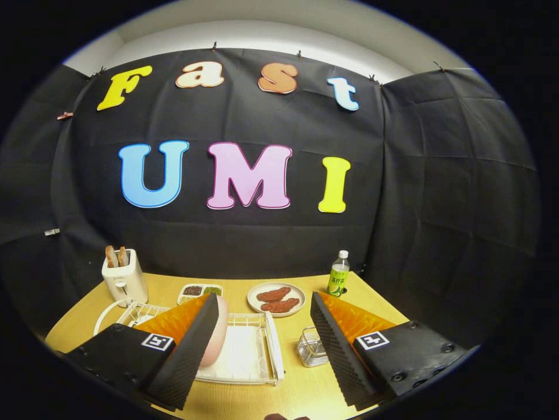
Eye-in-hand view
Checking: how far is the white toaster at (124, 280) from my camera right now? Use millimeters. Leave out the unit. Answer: 380
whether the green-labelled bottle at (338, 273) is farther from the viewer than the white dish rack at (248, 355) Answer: yes
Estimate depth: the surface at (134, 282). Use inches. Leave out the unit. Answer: 16.1
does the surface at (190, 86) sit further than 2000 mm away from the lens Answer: no
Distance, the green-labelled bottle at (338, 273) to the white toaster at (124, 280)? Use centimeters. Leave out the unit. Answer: 67.6
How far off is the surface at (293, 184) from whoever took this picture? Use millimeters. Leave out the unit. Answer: 819
